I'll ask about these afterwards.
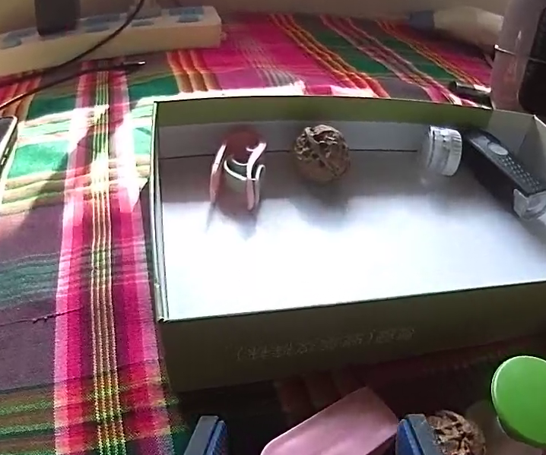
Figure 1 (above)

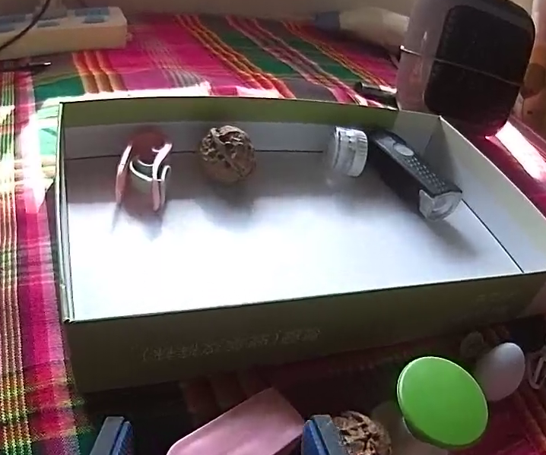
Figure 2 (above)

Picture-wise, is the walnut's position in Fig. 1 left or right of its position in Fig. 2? right
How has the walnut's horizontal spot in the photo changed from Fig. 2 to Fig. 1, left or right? right
